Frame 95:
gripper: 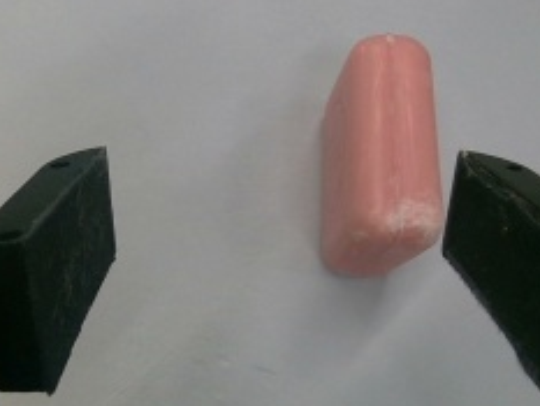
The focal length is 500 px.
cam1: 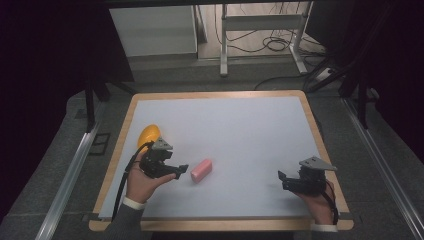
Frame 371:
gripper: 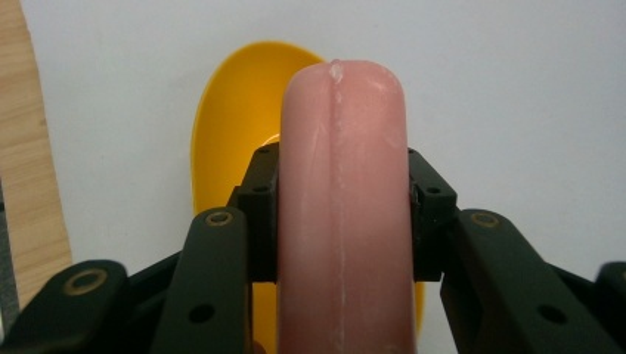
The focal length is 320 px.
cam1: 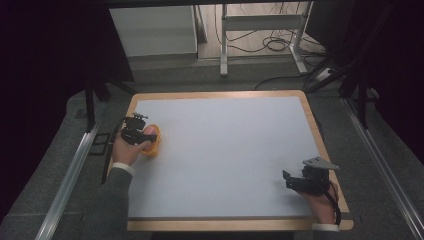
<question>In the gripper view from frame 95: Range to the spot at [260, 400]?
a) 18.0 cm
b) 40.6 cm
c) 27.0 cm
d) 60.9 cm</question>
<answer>a)</answer>
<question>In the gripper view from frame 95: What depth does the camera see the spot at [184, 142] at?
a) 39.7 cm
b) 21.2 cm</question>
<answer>b)</answer>
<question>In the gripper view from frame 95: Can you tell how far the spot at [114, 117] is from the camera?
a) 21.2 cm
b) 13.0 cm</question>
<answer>a)</answer>
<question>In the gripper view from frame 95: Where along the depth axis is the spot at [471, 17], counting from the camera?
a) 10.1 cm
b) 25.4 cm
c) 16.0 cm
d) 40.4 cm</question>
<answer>b)</answer>
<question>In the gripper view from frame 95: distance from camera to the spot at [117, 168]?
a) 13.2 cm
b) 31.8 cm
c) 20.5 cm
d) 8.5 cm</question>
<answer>c)</answer>
